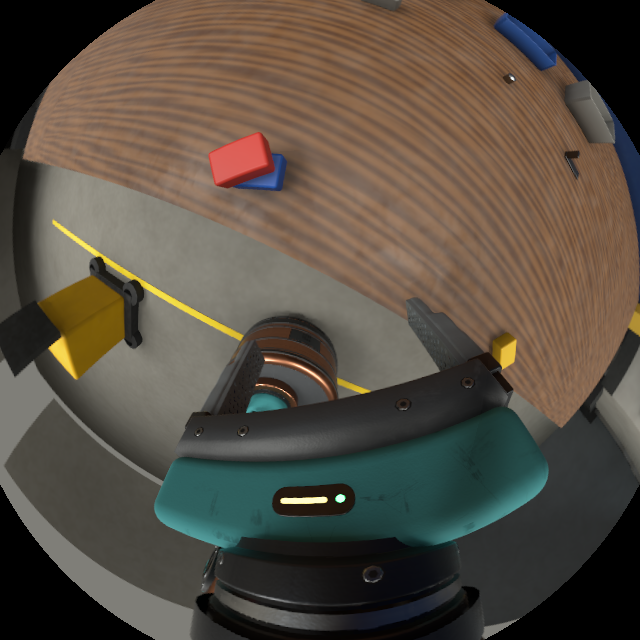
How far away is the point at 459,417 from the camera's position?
0.043 metres

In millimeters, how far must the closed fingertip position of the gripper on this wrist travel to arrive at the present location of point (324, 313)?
1079

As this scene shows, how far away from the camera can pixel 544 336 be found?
30.4 cm

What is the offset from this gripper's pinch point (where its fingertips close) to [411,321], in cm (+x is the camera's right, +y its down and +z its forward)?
(5.4, -0.8, -1.5)

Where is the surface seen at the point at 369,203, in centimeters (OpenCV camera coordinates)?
(6.0, -14.1, 23.1)

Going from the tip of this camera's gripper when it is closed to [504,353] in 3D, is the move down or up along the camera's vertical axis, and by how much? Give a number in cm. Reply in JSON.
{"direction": "down", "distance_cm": 5.1}

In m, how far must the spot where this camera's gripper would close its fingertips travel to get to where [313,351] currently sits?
0.836

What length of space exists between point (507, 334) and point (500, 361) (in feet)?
0.169

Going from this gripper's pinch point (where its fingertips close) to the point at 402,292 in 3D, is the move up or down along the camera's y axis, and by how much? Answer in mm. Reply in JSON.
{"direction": "up", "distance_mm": 46}

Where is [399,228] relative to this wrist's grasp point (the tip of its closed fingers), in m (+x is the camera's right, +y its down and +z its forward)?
(0.092, -0.123, 0.090)

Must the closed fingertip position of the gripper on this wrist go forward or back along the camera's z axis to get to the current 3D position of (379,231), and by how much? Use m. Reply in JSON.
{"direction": "forward", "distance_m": 0.094}

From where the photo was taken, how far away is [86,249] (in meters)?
1.015

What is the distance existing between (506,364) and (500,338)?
55 millimetres

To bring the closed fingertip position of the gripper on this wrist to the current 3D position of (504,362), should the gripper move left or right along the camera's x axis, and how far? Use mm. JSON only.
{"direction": "right", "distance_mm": 334}

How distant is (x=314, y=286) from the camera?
3.810 feet

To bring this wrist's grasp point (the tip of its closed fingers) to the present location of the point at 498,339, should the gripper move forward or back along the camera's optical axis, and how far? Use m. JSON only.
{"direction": "forward", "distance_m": 0.147}

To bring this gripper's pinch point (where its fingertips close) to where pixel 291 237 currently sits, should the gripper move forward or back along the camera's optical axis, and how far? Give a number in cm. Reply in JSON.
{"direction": "forward", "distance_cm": 10.1}

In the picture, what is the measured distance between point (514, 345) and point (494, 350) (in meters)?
0.042

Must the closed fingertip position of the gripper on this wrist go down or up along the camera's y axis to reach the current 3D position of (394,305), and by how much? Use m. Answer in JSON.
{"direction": "up", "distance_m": 0.029}

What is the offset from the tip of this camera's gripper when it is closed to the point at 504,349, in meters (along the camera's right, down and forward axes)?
(0.316, 0.043, 0.129)
